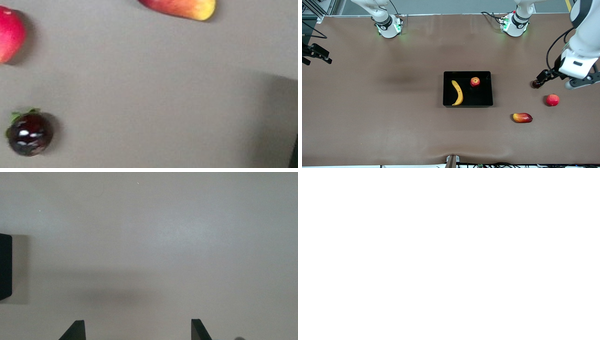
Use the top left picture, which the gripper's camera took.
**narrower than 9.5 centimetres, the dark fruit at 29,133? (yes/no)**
Yes.

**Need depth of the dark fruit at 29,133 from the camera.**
Approximately 57.5 centimetres.

